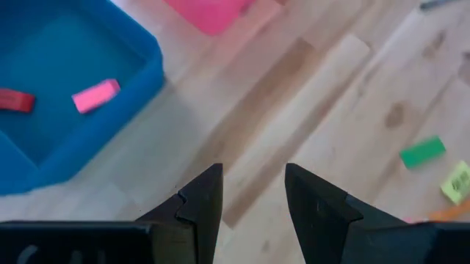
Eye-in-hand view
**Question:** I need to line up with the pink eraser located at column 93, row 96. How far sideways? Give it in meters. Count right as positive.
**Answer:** -0.169

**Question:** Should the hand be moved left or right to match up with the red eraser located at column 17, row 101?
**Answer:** left

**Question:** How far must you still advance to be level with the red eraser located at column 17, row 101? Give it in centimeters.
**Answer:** 15.6

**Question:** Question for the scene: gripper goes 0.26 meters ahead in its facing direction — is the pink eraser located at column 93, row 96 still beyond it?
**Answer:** no

